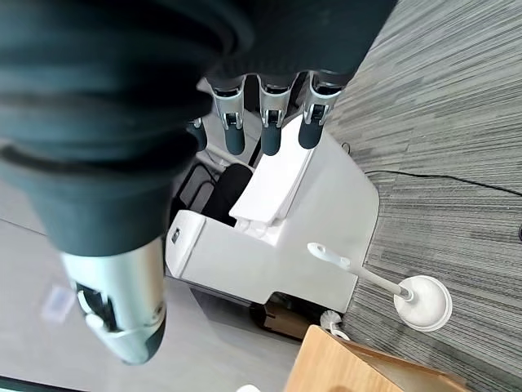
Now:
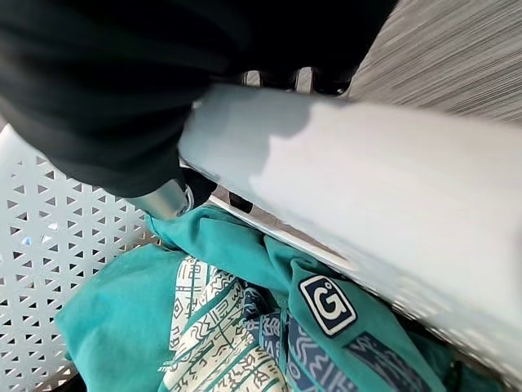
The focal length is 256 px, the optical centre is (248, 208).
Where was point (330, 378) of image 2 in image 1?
out of view
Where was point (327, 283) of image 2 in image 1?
out of view
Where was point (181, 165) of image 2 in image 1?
moved
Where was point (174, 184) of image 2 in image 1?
moved
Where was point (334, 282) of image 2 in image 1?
out of view
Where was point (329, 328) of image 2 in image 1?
out of view
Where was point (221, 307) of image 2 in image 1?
out of view
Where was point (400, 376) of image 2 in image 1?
out of view
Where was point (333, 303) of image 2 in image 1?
out of view
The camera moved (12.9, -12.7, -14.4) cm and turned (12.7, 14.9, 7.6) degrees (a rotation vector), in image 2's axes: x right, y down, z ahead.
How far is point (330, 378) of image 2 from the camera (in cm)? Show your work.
Match in image 1: out of view, so can't triangulate
Depth by eye ≈ 9.5 cm
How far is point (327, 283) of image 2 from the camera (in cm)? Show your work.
Match in image 1: out of view, so can't triangulate
Depth by eye ≈ 11.8 cm
